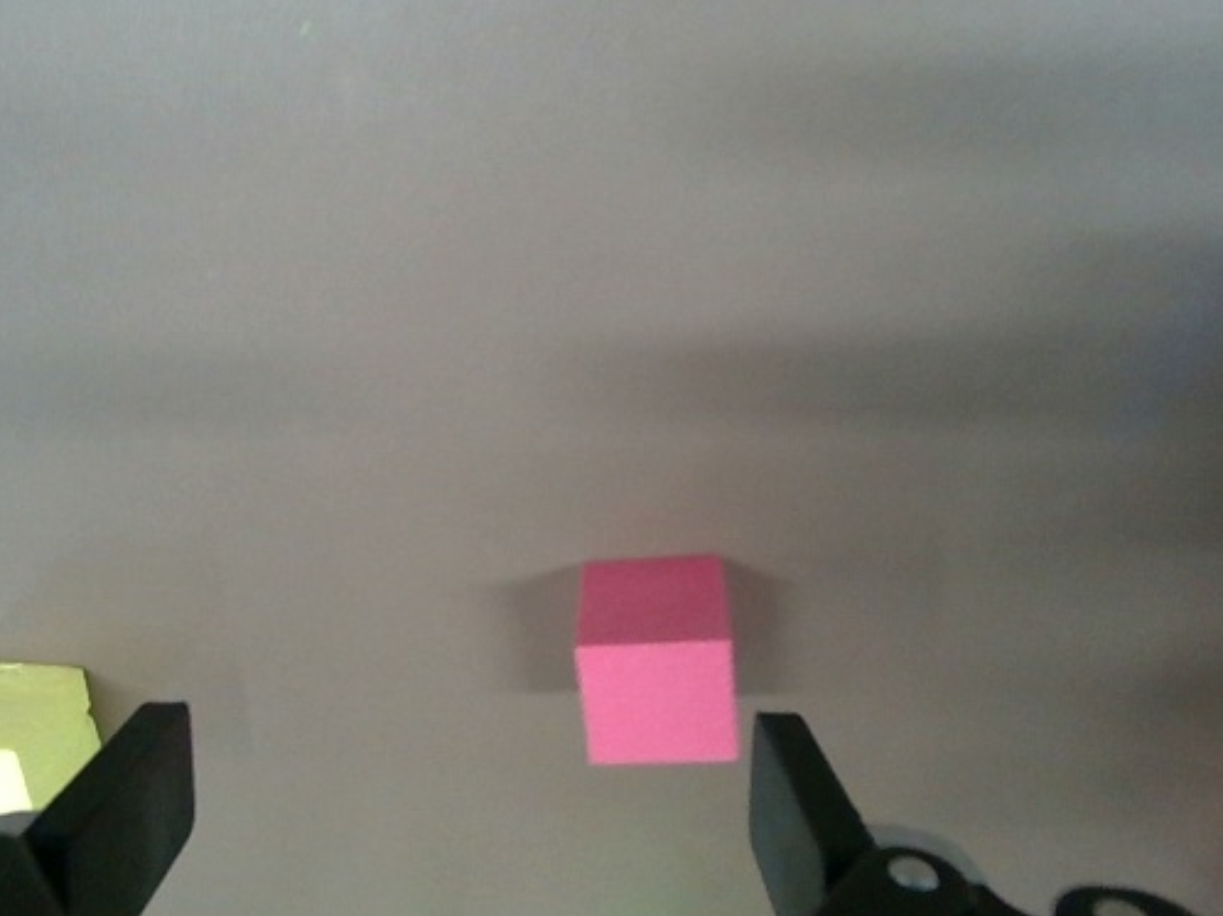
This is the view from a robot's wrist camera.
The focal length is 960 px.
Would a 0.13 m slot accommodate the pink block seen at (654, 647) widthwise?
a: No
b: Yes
b
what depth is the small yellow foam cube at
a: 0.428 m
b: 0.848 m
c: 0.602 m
a
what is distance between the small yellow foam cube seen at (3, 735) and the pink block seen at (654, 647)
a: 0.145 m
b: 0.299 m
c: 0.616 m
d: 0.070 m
b
